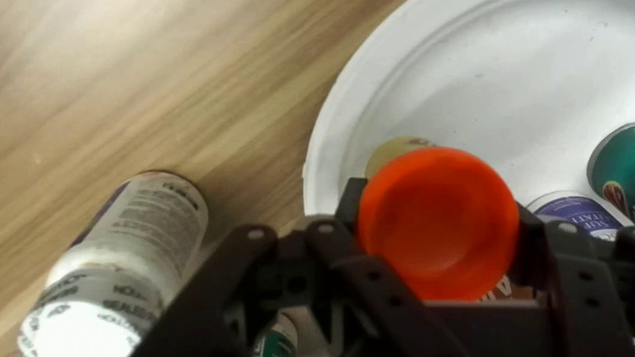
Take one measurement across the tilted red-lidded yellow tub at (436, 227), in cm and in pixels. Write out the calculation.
Real span ~ 5.1 cm
Opposite edges: (359, 206), (518, 238)
Span in pixels = sqrt((518 - 359)**2 + (238 - 206)**2) = 162 px
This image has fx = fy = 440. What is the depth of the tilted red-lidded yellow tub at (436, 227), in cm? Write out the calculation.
Distance from the camera = focal length * real span / span in pixels = 440 * 5.1 / 162 = 13.9 cm
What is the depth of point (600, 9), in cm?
18.3
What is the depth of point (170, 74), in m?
0.193
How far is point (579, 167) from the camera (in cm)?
22.0
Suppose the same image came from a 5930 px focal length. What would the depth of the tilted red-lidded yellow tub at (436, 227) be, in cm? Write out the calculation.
Distance from the camera = focal length * real span / span in pixels = 5930 * 5.1 / 162 = 186.7 cm
